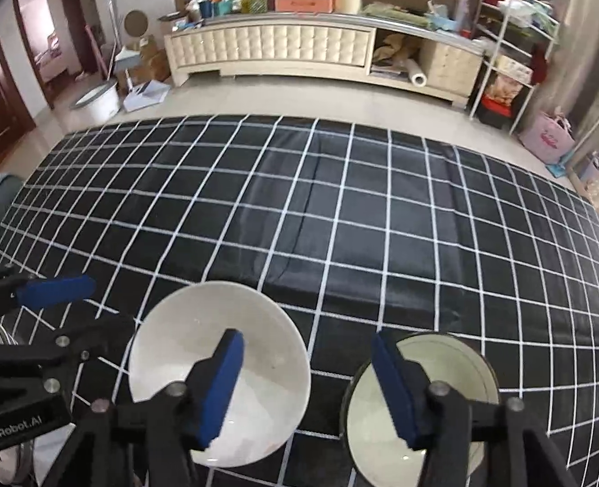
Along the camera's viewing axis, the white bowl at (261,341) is 16.7 cm out.
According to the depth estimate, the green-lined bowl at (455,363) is 14.2 cm from the camera.
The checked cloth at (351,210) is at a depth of 26.0 cm.
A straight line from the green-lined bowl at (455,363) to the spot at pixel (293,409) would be 10.4 cm long.
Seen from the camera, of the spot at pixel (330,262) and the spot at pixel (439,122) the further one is the spot at pixel (439,122).
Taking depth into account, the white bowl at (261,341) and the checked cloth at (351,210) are 15.2 cm apart.
